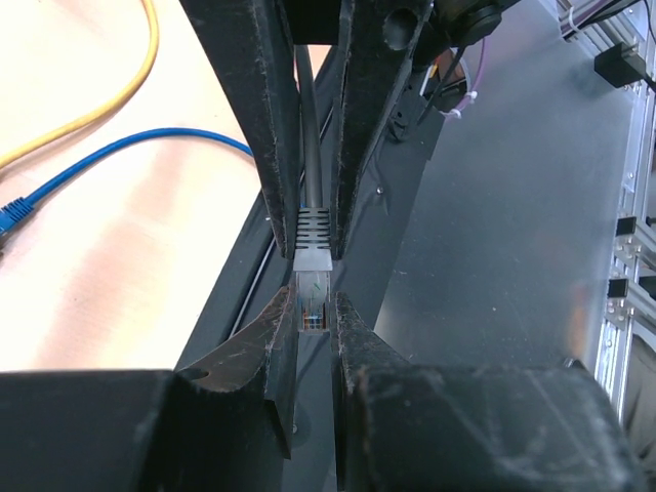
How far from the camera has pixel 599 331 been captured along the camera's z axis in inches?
23.14

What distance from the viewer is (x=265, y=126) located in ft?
0.345

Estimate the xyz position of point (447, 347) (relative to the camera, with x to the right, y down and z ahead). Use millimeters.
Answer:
(127, 105, 437)

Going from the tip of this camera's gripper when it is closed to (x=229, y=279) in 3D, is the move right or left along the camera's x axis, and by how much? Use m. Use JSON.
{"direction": "left", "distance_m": 0.078}

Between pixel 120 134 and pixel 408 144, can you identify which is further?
pixel 408 144

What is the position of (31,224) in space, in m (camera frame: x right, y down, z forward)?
(-0.203, -0.018, 0.269)

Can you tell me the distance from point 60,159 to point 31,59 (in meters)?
0.073

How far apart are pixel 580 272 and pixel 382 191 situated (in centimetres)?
36.4

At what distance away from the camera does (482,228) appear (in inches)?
19.23

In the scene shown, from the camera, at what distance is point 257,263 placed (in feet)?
1.129

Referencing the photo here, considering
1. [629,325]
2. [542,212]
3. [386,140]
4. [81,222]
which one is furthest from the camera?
[629,325]

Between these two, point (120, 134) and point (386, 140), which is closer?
point (120, 134)

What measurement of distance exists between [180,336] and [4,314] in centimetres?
11.1

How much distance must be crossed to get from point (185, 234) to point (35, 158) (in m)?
0.111

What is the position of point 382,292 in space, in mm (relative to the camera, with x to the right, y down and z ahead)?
(52, 41, 403)

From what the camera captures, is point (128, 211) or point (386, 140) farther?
point (386, 140)

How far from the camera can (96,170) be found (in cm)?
29.2

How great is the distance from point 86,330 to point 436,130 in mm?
401

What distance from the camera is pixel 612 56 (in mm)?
644

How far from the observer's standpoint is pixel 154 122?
12.47 inches

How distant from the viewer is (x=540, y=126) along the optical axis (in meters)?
0.577

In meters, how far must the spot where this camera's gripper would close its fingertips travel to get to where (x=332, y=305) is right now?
0.028

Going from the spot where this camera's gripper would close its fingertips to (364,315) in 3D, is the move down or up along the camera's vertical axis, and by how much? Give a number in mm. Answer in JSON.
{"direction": "down", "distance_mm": 45}

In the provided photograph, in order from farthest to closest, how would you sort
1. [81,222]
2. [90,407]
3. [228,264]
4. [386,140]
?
[386,140], [228,264], [81,222], [90,407]

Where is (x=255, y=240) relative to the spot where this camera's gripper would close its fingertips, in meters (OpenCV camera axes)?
(-0.059, -0.026, 0.197)

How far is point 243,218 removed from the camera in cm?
34.3
